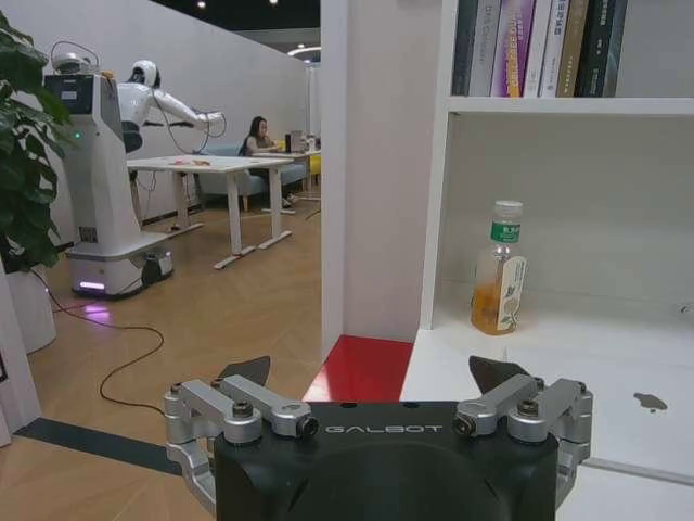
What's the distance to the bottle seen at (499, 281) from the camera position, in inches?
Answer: 24.7 inches.
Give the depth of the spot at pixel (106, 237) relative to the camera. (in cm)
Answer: 249.8 centimeters.
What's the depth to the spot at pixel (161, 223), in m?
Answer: 4.376 meters.
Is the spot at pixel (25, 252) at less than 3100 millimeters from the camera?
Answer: Yes.
